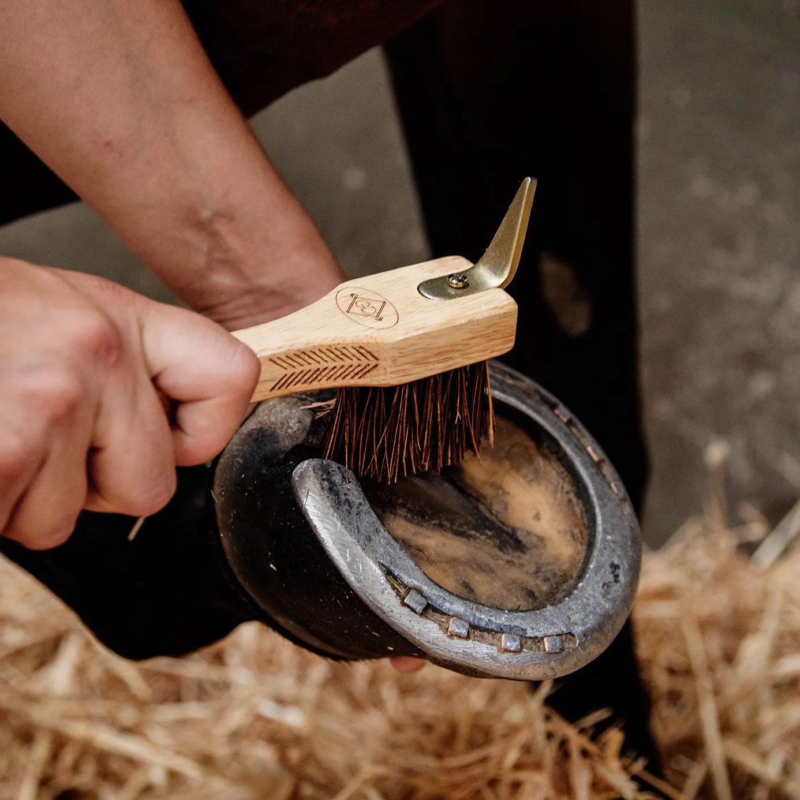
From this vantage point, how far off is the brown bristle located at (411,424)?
Roughly 0.491 m.
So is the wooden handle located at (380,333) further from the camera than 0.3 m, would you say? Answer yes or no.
Yes.
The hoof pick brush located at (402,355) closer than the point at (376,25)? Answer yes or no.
Yes.
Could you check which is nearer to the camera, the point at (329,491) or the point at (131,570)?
The point at (329,491).
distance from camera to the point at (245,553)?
Roughly 0.484 m.
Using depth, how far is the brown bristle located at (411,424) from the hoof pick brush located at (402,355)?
Roughly 0.046 m.
